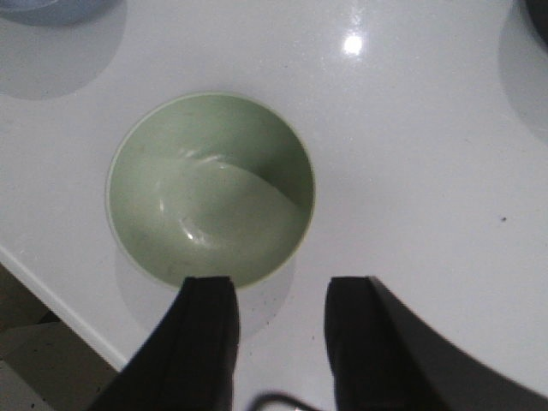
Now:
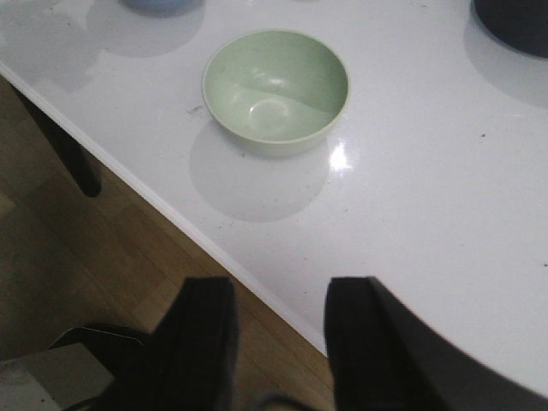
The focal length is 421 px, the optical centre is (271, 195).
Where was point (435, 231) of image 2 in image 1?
hidden
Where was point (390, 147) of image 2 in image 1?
[375, 238]
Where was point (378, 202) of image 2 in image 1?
hidden
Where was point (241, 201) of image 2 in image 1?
hidden
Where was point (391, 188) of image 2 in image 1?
hidden
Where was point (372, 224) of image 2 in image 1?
hidden
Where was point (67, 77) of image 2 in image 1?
out of view
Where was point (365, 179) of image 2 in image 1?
hidden
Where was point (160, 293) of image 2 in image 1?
hidden
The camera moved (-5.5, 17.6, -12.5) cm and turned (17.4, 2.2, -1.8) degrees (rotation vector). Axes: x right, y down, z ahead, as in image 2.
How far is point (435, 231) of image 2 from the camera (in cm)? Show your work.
Match in image 1: hidden, so can't triangulate
Depth by eye: about 38.0 cm
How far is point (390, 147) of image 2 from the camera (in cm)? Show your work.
Match in image 1: (375, 238)
Lens distortion: small
With the camera's turn undone = (375, 238) rotated by (-17.4, -2.2, 1.8) degrees = (362, 378)
Shift in y = 378 - 147 = 231 px
Pixels from centre = 378 - 195 = 183 px
Depth = (focal length * move down - pixels from centre * move ahead) / shift = (421 * 17.6 - 183 * (-12.5)) / 231 = (7409.6 - (-2287.5)) / 231 = 9697.1 / 231 = 42.0 cm
